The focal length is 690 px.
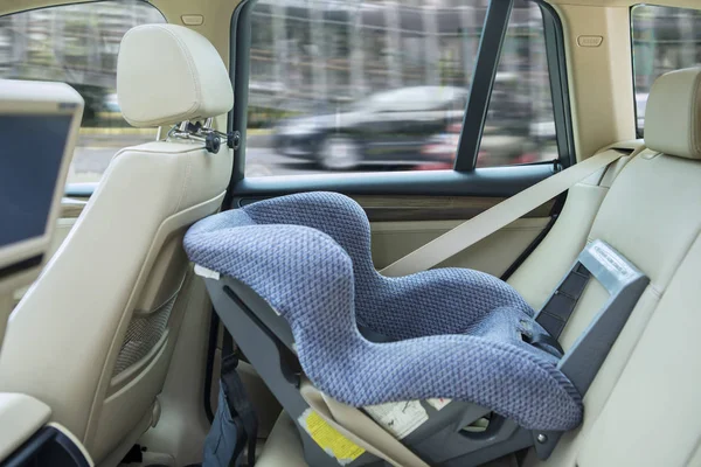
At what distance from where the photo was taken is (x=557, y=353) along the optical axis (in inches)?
61.2

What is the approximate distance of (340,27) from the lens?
91.4 inches

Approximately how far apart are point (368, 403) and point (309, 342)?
15 centimetres

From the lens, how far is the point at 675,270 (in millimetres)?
1349

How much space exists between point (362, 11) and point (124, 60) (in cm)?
102

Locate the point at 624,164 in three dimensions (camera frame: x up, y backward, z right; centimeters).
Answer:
(19, -192, 76)

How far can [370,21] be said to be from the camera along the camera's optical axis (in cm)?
232

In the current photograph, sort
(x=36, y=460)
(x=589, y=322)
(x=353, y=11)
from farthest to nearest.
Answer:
(x=353, y=11) > (x=589, y=322) > (x=36, y=460)

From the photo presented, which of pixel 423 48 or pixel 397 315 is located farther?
pixel 423 48

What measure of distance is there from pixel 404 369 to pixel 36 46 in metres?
1.74

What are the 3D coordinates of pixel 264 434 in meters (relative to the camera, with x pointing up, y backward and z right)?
(-0.60, -2.06, -0.26)

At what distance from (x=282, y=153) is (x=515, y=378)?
4.50 feet

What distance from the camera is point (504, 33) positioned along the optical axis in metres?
2.31

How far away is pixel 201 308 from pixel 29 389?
768mm

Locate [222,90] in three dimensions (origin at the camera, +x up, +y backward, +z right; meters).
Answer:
(0.35, -1.70, -0.31)

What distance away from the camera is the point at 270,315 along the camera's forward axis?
1.34 m

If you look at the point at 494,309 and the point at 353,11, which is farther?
the point at 353,11

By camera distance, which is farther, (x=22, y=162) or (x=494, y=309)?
(x=494, y=309)

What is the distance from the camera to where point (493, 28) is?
230cm

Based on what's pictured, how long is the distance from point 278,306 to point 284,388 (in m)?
0.21

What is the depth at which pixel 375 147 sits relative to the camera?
7.86 feet

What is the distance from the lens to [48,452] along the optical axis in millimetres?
1283

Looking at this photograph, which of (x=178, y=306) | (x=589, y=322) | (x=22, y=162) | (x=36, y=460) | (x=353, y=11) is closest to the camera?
(x=22, y=162)
